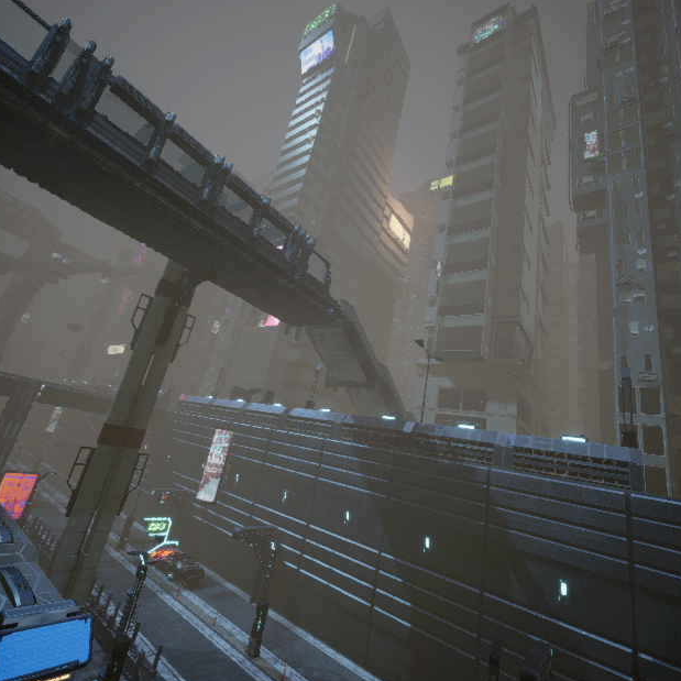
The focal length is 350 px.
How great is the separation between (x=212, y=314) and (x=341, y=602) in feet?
196

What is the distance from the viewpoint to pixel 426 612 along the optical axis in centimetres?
1894

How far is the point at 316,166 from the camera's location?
200ft

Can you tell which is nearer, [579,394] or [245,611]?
[245,611]

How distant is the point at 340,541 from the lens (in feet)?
76.1

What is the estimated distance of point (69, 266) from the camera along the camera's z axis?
2481 inches

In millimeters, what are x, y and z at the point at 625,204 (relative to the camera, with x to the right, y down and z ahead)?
(27075, -12970, 33542)

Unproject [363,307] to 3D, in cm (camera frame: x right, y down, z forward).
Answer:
(457, -658, 7014)

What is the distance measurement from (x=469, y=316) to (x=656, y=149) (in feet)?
78.1

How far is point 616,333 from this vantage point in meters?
30.3

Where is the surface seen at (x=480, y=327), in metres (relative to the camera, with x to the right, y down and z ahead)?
(16.12, -1.53, 40.69)

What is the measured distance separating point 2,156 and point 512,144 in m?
56.2

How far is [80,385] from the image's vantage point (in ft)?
212

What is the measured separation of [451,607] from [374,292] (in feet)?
186

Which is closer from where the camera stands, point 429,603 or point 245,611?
point 429,603

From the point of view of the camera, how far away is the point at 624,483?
16594 mm

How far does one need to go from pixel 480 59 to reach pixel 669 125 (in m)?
33.6

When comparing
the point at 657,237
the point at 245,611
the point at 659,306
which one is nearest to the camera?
the point at 245,611

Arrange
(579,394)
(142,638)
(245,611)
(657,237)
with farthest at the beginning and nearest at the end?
(579,394)
(657,237)
(245,611)
(142,638)

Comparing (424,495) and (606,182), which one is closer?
(424,495)

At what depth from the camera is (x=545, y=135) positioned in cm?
6347

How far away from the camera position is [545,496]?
17.8m

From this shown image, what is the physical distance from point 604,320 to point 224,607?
5146 cm
